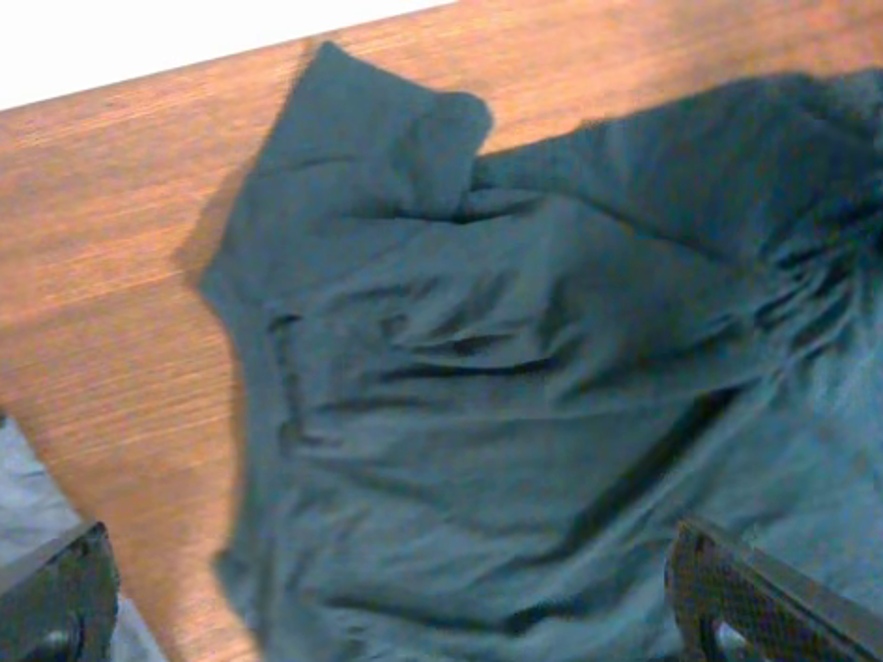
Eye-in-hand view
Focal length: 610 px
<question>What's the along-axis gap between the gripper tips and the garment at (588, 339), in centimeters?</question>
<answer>about 32.6 cm</answer>
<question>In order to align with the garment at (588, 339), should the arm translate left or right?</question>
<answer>right</answer>
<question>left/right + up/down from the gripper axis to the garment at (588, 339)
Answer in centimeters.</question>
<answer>right by 14.0 cm, down by 12.3 cm</answer>
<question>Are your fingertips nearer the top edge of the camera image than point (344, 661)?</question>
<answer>yes</answer>
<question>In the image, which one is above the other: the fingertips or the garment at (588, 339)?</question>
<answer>the garment at (588, 339)</answer>
